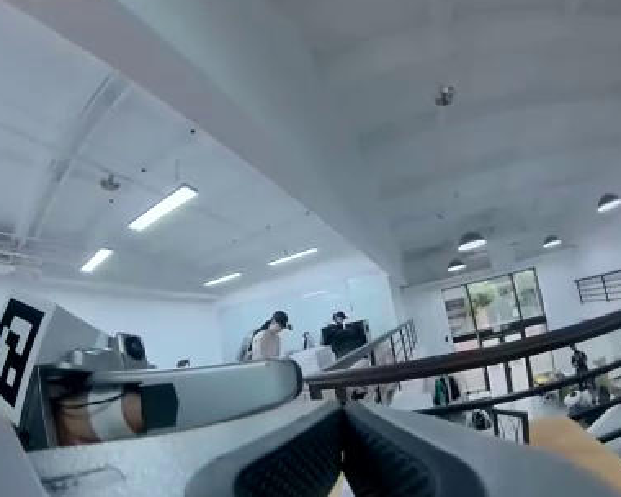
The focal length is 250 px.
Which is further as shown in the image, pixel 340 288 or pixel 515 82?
pixel 340 288

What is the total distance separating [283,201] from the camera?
4.480 meters

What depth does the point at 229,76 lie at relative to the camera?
93.3 cm

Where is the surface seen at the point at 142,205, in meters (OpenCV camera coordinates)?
(-2.698, -0.735, 3.695)

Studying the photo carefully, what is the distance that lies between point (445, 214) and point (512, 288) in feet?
9.233

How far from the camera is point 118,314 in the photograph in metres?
4.425

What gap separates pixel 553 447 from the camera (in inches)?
13.68

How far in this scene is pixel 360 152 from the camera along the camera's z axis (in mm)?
3510

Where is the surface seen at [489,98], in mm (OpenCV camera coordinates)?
(2211, -2019, 2476)

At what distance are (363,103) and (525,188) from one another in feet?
14.830

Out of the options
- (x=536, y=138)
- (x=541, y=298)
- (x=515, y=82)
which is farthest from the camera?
(x=541, y=298)

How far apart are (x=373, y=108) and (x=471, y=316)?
5.530 metres

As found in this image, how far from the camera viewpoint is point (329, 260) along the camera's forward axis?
5877 mm

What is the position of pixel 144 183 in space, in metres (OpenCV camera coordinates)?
(-2.403, -0.963, 3.307)

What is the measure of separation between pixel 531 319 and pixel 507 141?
479.8cm

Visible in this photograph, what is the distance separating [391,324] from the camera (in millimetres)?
4934

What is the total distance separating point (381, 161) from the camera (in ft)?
12.216

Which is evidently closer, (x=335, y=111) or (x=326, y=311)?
(x=335, y=111)

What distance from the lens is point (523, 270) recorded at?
522.7cm

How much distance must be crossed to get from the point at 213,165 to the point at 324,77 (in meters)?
1.860

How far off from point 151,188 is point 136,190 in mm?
258

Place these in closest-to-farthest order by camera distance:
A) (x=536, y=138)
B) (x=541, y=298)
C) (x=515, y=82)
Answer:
(x=515, y=82) → (x=536, y=138) → (x=541, y=298)

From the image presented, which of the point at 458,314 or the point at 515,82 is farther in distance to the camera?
the point at 458,314
